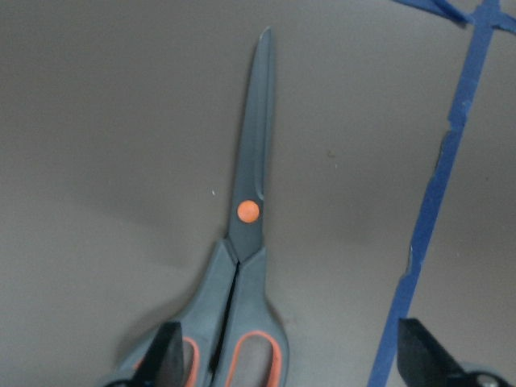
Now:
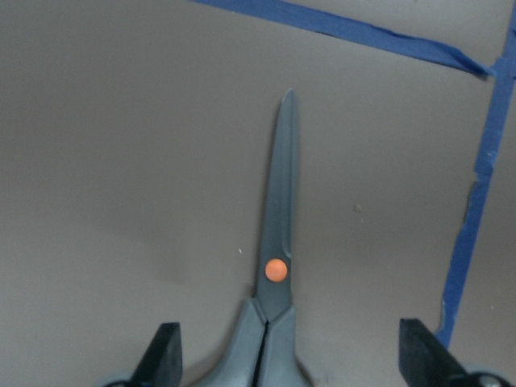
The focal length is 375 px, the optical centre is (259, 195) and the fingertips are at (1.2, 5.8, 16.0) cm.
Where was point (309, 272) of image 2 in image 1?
[281, 216]
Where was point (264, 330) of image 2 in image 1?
[235, 270]
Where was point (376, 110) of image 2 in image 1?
[354, 53]
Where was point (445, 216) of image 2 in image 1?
[417, 164]
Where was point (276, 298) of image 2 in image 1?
[248, 239]
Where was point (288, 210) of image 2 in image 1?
[262, 152]
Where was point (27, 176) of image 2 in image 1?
out of view
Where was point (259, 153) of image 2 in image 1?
[234, 93]
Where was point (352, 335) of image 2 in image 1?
[321, 278]
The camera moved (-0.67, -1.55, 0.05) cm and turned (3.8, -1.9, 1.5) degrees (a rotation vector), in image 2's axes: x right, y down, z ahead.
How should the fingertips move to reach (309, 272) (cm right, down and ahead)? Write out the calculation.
Match in image 1: (281, 216)
Lens distortion: small
Without the rotation = (281, 216) rotated by (-3.8, 1.9, -1.5) degrees = (295, 240)
Parallax in y = 240 - 272 = -32 px
Pixels from centre = 240 - 195 = 45 px
Depth = (focal length * move down - pixels from centre * move ahead) / parallax = (375 * (-1.55) - 45 * 0.05) / (-32) = (-581.25 - 2.25) / (-32) = -583.5 / (-32) = 18.2 cm
Right of the camera = (x - centre x) * depth / focal length = (309 - 259) * 18.2 / 375 = 2.4 cm
Down from the camera = (y - centre y) * depth / focal length = (272 - 195) * 18.2 / 375 = 3.7 cm
From the fingertips = (right, down, depth) - fingertips = (2.4, 3.7, 18.2) - (1.2, 5.8, 16.0) = (1.2, -2.1, 2.2) cm
Between the fingers? no
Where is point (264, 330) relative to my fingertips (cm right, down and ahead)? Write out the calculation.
Match in image 1: (235, 270)
Lens distortion: small
Without the rotation = (235, 270) rotated by (-3.8, 1.9, -1.5) degrees = (250, 297)
Parallax in y = 297 - 330 = -33 px
Pixels from centre = 297 - 195 = 102 px
Depth = (focal length * move down - pixels from centre * move ahead) / parallax = (375 * (-1.55) - 102 * 0.05) / (-33) = (-581.25 - 5.1) / (-33) = -586.35 / (-33) = 17.8 cm
Right of the camera = (x - centre x) * depth / focal length = (264 - 259) * 17.8 / 375 = 0.2 cm
Down from the camera = (y - centre y) * depth / focal length = (330 - 195) * 17.8 / 375 = 6.4 cm
From the fingertips = (right, down, depth) - fingertips = (0.2, 6.4, 17.8) - (1.2, 5.8, 16.0) = (-1.0, 0.6, 1.8) cm
Between the fingers? no
